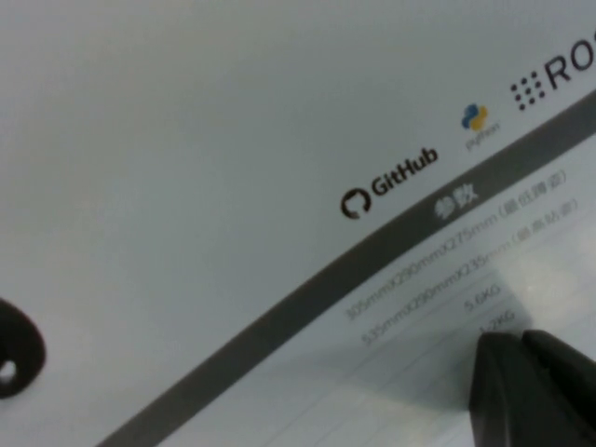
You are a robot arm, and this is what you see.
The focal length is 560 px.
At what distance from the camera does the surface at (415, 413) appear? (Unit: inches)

approx. 4.5 inches

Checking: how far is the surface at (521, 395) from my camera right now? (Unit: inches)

approx. 3.3 inches

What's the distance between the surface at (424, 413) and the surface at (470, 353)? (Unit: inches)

approx. 0.6 inches

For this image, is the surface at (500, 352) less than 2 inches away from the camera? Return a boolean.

false

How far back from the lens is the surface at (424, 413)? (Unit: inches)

approx. 4.5 inches

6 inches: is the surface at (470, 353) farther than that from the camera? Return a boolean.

false

